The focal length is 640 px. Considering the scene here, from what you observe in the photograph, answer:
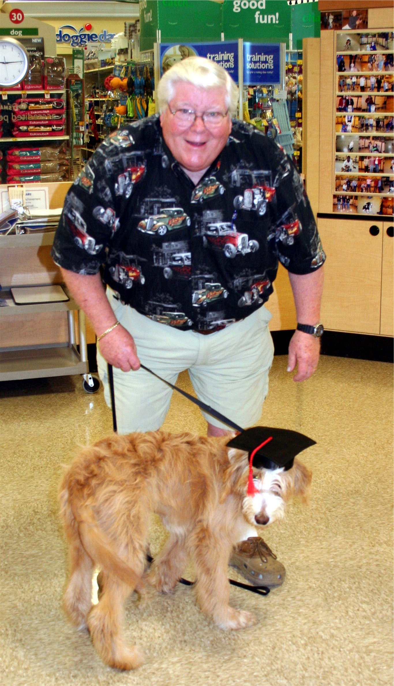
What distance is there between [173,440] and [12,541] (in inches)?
38.4

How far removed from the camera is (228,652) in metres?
1.81

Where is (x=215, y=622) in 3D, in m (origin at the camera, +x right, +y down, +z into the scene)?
(0.05, 0.83, 1.90)

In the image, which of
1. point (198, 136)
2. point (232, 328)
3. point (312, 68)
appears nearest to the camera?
point (198, 136)

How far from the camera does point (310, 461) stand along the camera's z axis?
2.91 m

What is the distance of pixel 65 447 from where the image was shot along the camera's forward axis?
3.09 m

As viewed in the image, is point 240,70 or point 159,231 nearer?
point 159,231

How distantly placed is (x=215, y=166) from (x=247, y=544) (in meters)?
1.25

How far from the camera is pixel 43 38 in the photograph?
4.67m

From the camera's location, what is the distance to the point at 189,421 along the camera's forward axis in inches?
131

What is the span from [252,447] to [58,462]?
159cm

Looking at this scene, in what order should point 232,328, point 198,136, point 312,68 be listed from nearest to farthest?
point 198,136 < point 232,328 < point 312,68

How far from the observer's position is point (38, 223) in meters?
3.41

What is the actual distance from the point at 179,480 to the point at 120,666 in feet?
1.73

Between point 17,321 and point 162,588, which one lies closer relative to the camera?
point 162,588

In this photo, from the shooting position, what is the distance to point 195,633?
1.89 meters

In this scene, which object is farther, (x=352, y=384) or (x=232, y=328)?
(x=352, y=384)

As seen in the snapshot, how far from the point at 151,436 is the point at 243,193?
708 millimetres

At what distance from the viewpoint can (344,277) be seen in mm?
4039

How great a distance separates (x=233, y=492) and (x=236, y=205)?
0.78 m

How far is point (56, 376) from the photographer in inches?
162

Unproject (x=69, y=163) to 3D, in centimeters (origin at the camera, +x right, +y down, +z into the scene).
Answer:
(-96, -134, 478)

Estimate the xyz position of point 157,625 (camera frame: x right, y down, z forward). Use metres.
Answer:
(-0.12, 0.85, 1.92)
